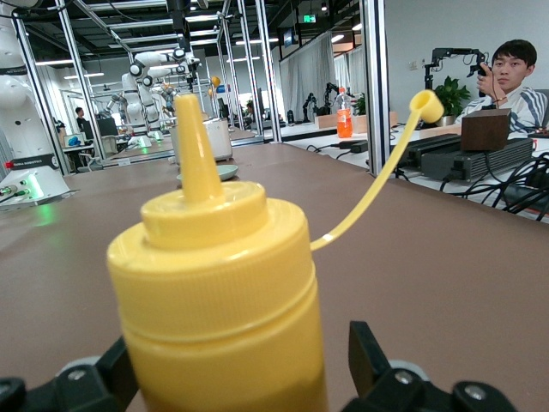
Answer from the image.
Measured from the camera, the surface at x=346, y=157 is 119 centimetres away.
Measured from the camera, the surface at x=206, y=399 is 9 centimetres away.
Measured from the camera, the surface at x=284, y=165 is 116 centimetres away.
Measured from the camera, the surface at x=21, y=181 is 106 centimetres away.
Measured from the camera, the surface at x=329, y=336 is 29 centimetres away.
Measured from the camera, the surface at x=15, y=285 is 48 centimetres away.
